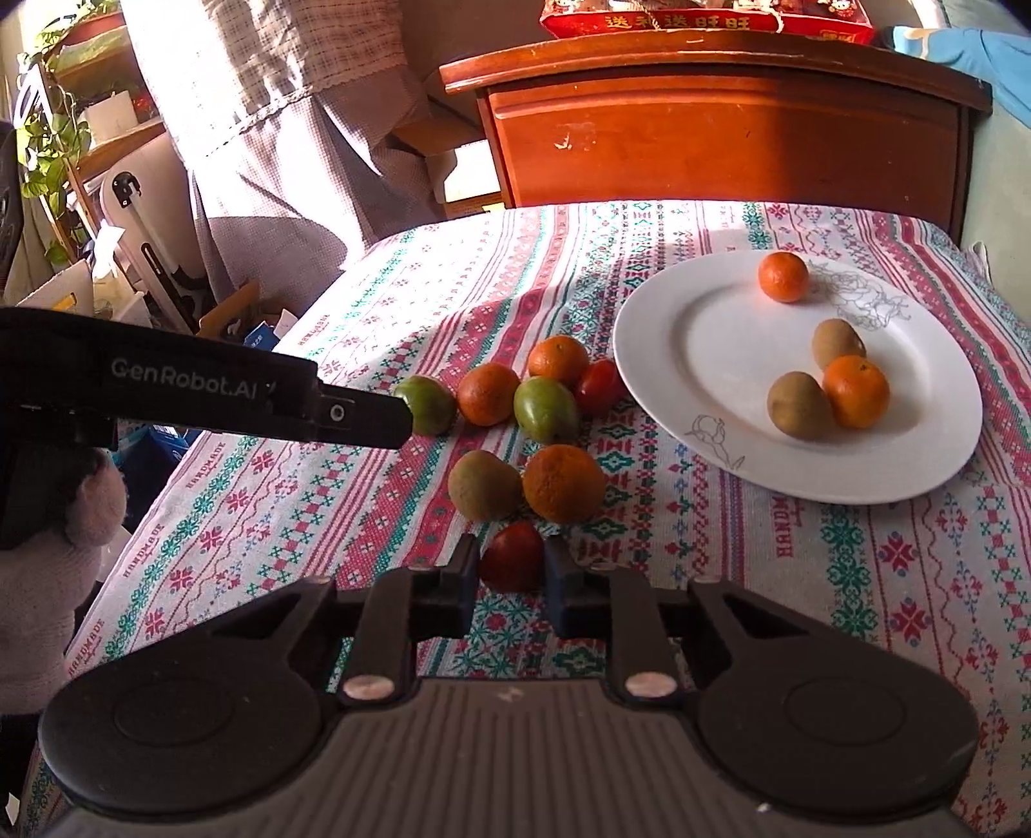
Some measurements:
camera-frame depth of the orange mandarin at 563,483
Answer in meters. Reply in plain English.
Relative to the camera, the orange mandarin at 563,483 sits at a depth of 0.171 meters.
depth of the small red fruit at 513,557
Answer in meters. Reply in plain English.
Relative to the camera, the small red fruit at 513,557 sits at a depth of 0.137 meters.
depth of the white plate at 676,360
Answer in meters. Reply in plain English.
Relative to the camera, the white plate at 676,360 sits at a depth of 0.226 meters.
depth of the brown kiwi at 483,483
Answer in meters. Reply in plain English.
Relative to the camera, the brown kiwi at 483,483 sits at a depth of 0.181 meters.
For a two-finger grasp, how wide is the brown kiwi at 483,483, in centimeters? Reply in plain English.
A grasp on the brown kiwi at 483,483 requires a jaw opening of about 2.9 centimeters.
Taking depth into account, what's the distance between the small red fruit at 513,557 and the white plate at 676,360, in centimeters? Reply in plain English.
Going straight from the small red fruit at 513,557 to the white plate at 676,360 covers 14.0 centimeters.
